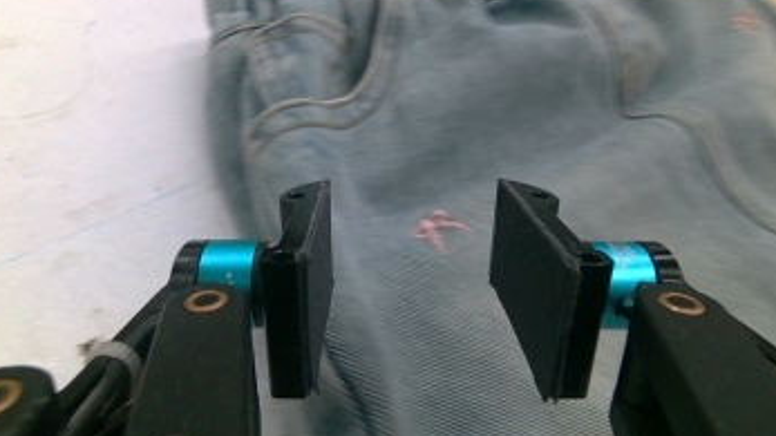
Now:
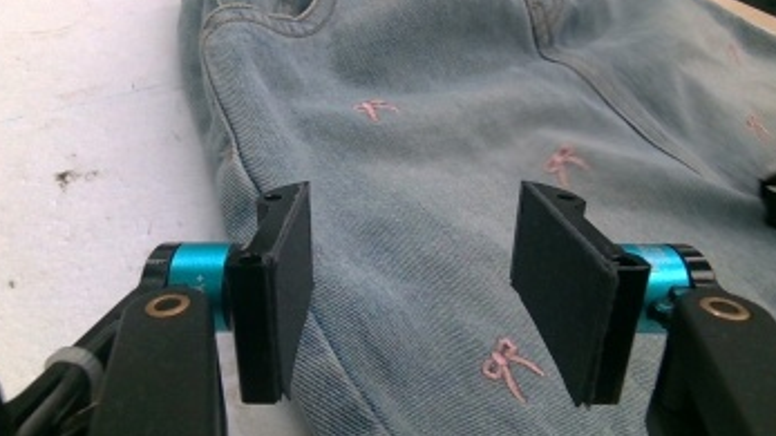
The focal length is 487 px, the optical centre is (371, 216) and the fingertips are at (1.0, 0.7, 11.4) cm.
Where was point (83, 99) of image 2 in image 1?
[99, 216]
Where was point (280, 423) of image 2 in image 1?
out of view
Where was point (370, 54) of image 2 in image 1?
[441, 129]
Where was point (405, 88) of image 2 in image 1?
[475, 173]
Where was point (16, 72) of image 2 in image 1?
[11, 181]
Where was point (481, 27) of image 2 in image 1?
[565, 89]
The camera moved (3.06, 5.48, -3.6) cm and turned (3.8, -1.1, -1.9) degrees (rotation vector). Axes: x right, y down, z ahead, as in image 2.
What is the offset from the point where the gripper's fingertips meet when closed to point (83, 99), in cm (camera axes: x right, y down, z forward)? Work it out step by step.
In image 1: (99, 216)
Lens distortion: small
With the camera's turn undone = (99, 216) rotated by (-3.8, 1.1, 1.9) degrees = (110, 239)
Parallax in y = 239 − 99 = 140 px
Pixels from centre = 239 − 216 = 23 px
Depth = (focal length × move down − pixels from centre × move ahead) ÷ parallax = (487 × 5.48 − 23 × (-3.6)) ÷ 140 = (2668.76 − (-82.8)) ÷ 140 = 2751.56 ÷ 140 = 19.7 cm
Right of the camera = (x − centre x) × depth ÷ focal length = (83 − 371) × 19.7 ÷ 487 = -11.7 cm
Down from the camera = (y − centre y) × depth ÷ focal length = (99 − 216) × 19.7 ÷ 487 = -4.7 cm
Offset = (right, down, depth) − fingertips = (-11.7, -4.7, 19.7) − (1.0, 0.7, 11.4) = (-12.7, -5.4, 8.3) cm
Between the fingers? no
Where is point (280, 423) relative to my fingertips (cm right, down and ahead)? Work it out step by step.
In image 1: out of view, so can't triangulate
Estimated depth ≈ 12.2 cm
Right of the camera = (x − centre x) × depth ÷ focal length = (280 − 371) × 12.2 ÷ 487 = -2.3 cm
Down from the camera = (y − centre y) × depth ÷ focal length = (423 − 216) × 12.2 ÷ 487 = 5.2 cm
Offset = (right, down, depth) − fingertips = (-2.3, 5.2, 12.2) − (1.0, 0.7, 11.4) = (-3.3, 4.5, 0.8) cm
Between the fingers? no
